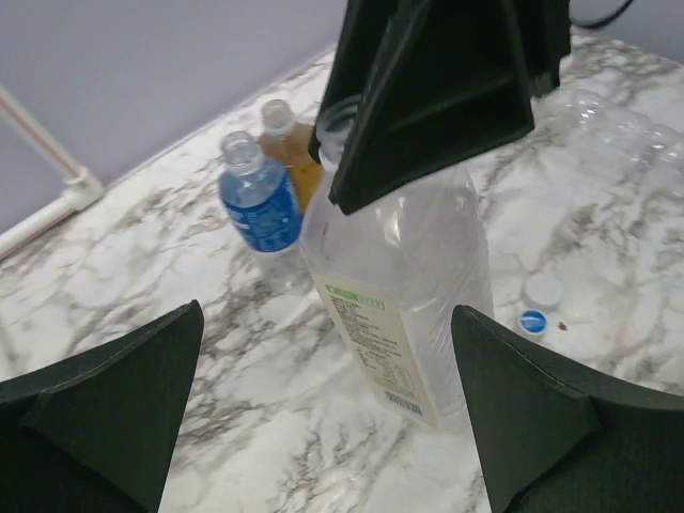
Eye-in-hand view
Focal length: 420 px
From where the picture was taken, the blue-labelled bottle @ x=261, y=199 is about 348 millimetres away.
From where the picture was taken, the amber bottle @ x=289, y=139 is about 395 millimetres away.
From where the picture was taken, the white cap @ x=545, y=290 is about 439 millimetres away.
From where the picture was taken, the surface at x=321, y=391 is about 426 millimetres away.
